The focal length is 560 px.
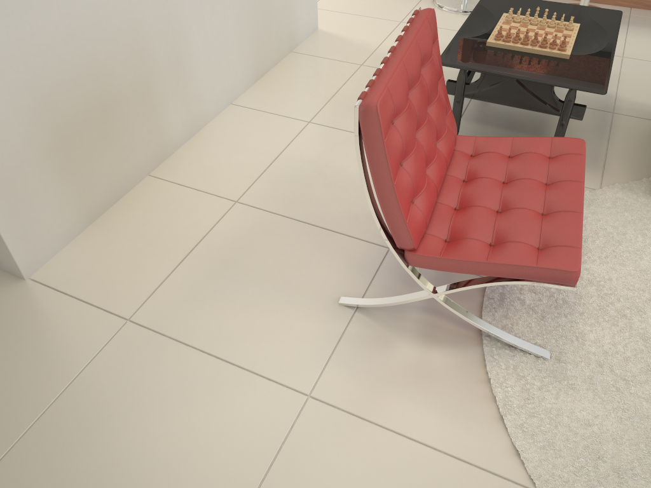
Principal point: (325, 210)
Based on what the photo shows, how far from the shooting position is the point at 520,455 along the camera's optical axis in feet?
5.09

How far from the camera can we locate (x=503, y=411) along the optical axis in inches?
64.6

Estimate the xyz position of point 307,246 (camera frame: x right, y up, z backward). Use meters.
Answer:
(-0.07, -0.14, -2.20)

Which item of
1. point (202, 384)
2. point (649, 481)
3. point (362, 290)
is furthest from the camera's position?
point (362, 290)

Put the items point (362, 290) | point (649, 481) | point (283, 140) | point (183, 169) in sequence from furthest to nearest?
point (283, 140) → point (183, 169) → point (362, 290) → point (649, 481)

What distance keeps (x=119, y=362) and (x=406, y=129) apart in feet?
3.84

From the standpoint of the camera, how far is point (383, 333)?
188 cm

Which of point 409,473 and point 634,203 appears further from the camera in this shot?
point 634,203

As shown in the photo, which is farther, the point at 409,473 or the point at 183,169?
the point at 183,169

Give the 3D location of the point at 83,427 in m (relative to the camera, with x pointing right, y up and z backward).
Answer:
(-0.71, -0.63, -1.65)

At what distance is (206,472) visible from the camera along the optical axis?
154 centimetres

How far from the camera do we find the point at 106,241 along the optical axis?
7.37 ft

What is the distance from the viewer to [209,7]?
2660 mm

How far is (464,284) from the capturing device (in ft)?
5.62

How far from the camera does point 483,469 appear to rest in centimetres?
153

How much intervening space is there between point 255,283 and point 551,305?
1.04 m

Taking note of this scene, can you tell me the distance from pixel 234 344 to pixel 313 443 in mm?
434

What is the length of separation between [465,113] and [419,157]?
1.33 meters

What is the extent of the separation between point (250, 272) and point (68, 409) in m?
0.74

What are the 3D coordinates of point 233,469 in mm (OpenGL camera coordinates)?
(-252, -710, -1544)

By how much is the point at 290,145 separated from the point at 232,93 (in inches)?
21.5

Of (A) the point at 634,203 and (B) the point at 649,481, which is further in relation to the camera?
(A) the point at 634,203

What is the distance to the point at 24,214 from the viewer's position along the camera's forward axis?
2.01m
